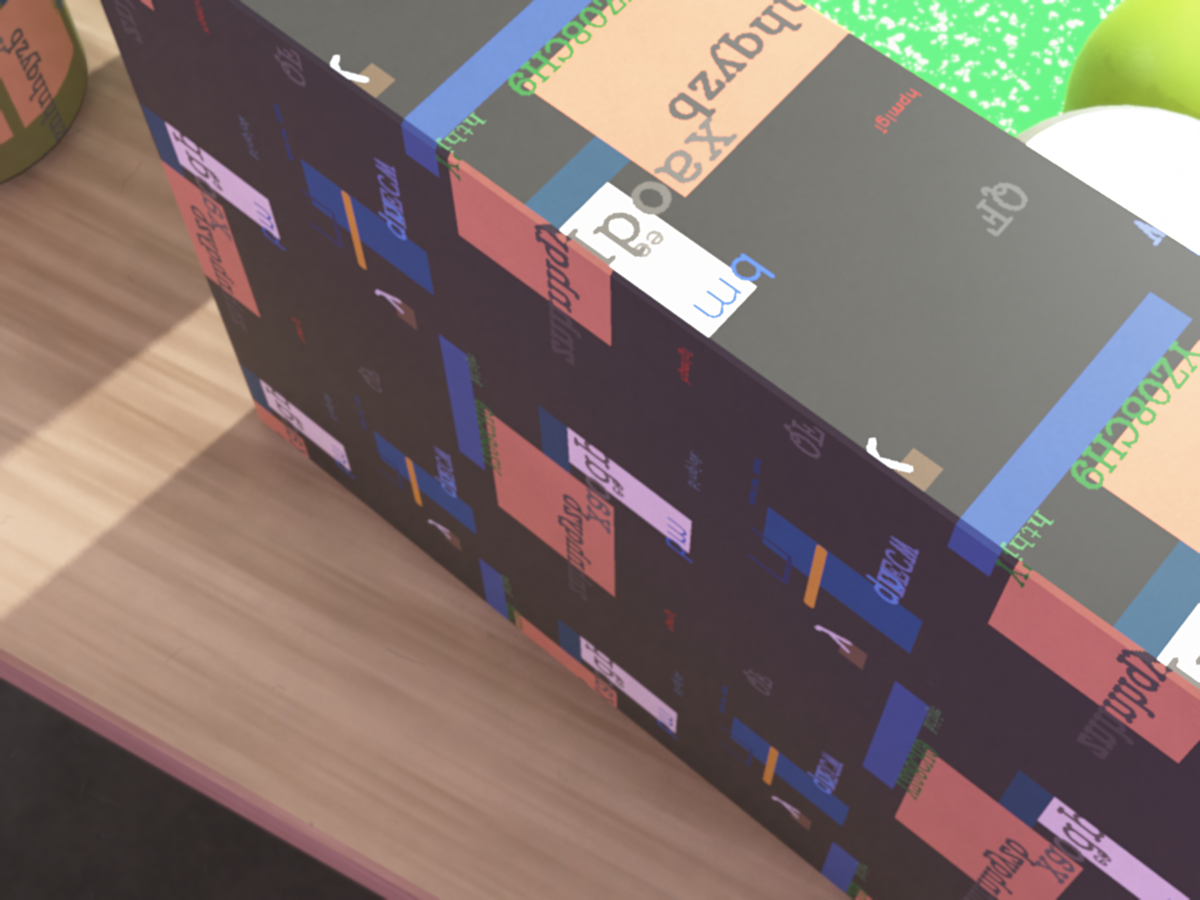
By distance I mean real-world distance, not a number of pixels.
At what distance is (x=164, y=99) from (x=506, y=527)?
0.110 metres

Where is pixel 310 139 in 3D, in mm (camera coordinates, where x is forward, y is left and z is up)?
(300, 47, 50)

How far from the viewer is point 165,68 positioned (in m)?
0.323

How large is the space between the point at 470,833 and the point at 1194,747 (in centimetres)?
21.0

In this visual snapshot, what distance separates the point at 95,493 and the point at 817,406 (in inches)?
10.11

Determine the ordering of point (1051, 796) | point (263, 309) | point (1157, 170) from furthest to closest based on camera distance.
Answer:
point (263, 309) → point (1157, 170) → point (1051, 796)

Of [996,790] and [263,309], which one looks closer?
[996,790]

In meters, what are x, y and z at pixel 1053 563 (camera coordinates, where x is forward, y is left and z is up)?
(0.237, -0.058, -0.015)

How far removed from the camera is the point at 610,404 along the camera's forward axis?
0.962 feet

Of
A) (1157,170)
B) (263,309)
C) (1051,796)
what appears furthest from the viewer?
(263,309)

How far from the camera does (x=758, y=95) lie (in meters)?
0.271

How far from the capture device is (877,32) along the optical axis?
513 mm

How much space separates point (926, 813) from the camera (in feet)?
1.085

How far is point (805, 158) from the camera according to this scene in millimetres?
266

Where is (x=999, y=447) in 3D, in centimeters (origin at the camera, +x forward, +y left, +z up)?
(24.5, -5.3, 0.0)

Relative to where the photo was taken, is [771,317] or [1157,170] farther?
[1157,170]

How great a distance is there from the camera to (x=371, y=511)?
0.450m

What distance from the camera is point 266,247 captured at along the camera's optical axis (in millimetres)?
357

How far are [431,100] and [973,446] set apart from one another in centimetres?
9.4

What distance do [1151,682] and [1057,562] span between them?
0.019 meters

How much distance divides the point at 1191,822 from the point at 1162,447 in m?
0.054

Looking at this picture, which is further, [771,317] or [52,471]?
[52,471]

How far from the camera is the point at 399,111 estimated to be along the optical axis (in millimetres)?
271
